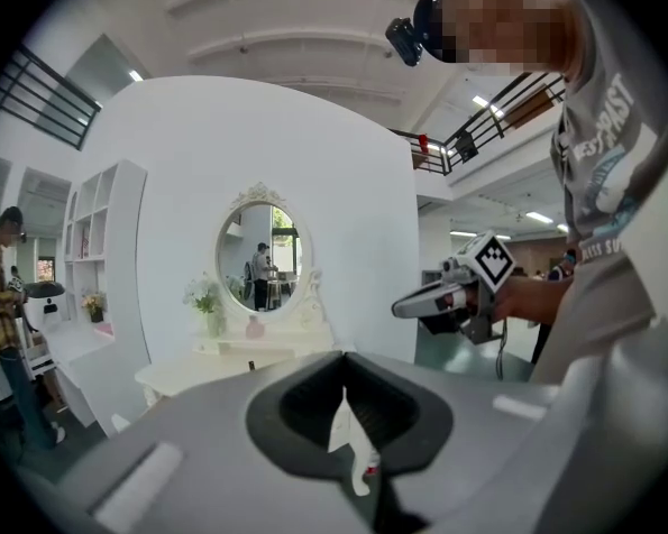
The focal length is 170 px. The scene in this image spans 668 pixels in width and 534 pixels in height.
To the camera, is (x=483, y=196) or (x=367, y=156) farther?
(x=483, y=196)

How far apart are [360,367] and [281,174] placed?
0.992 metres

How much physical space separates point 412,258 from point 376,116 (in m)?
5.109

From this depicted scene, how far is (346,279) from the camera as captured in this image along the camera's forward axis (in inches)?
35.47

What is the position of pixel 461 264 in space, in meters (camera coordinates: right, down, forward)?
(0.201, -0.004, 0.228)

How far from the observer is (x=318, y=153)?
880 millimetres

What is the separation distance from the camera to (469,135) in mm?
2249

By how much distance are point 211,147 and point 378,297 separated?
1392 millimetres

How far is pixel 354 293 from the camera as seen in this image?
908 mm

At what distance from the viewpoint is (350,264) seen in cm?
90.6

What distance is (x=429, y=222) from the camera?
3.891 meters

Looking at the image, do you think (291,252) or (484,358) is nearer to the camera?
(291,252)

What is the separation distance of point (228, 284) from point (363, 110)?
5.394 meters

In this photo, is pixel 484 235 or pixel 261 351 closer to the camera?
pixel 484 235

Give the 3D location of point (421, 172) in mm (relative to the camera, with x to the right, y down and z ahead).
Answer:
(1627, -1783, 2701)

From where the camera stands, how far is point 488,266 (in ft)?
0.618

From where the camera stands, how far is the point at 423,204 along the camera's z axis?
10.633 ft

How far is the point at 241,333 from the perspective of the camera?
2.629 feet

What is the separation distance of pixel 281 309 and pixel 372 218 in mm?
706

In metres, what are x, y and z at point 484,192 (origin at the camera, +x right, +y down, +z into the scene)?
(2.712, -1.361, 2.289)

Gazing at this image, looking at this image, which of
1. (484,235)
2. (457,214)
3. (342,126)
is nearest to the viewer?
(484,235)

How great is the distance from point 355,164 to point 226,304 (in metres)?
1.083

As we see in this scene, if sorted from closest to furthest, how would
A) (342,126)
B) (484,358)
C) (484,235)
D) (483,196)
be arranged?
1. (484,235)
2. (342,126)
3. (484,358)
4. (483,196)
